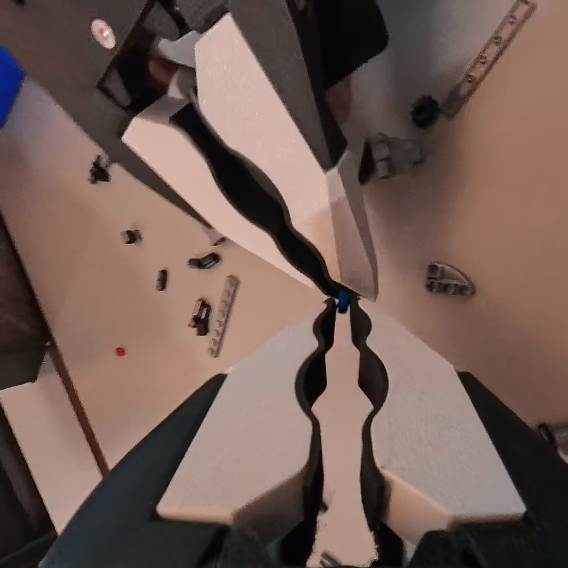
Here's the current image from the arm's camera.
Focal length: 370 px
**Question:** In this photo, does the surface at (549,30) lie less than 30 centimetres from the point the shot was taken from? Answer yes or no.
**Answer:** yes

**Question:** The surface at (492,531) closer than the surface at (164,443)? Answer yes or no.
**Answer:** yes

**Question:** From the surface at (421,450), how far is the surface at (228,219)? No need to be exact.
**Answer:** roughly 11 centimetres

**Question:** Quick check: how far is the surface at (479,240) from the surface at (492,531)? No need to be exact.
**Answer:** roughly 15 centimetres

